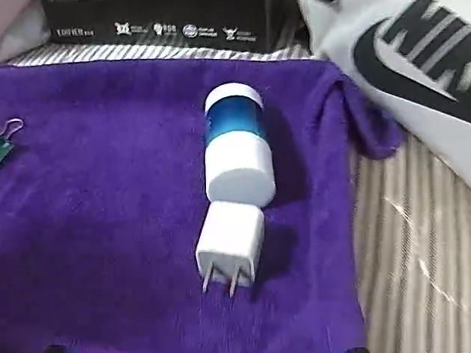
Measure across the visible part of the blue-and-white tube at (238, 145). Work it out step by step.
Real size ≈ 3.3 cm
Opposite edges: (206, 145), (268, 145)
Size in the image = 268 - 206 = 62 px
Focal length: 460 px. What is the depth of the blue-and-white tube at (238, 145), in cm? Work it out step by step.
Depth = focal length × real size / size in the image = 460 × 3.3 / 62 = 24.5 cm
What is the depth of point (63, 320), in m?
0.22
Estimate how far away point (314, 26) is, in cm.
31.1
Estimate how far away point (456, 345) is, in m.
0.19
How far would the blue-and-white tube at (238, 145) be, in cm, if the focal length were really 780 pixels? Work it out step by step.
Depth = focal length × real size / size in the image = 780 × 3.3 / 62 = 41.5 cm
